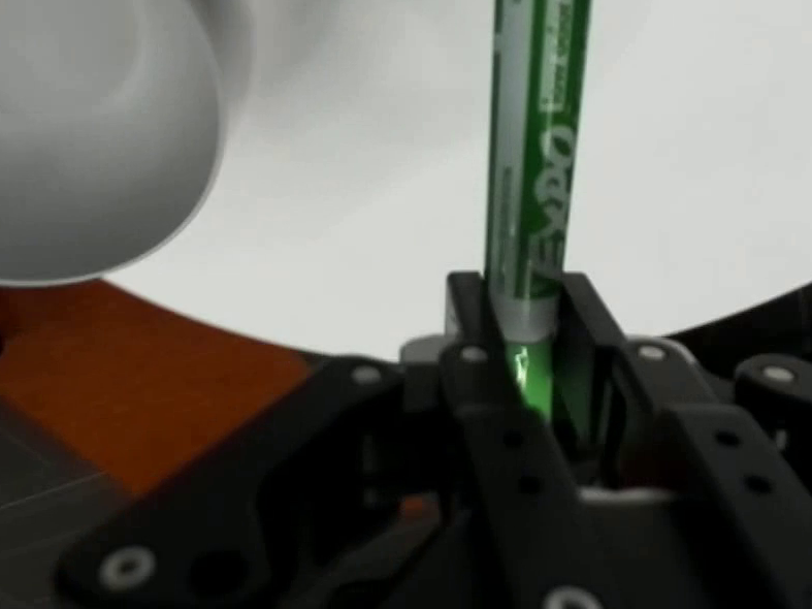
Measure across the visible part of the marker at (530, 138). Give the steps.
Physical size ≈ 1.6 cm
Edges: (491, 137), (576, 141)
Apparent size = √((576 - 491)² + (141 - 137)²) = 85 px
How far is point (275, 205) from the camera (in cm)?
37.3
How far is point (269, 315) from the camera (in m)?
0.426
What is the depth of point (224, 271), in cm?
40.2
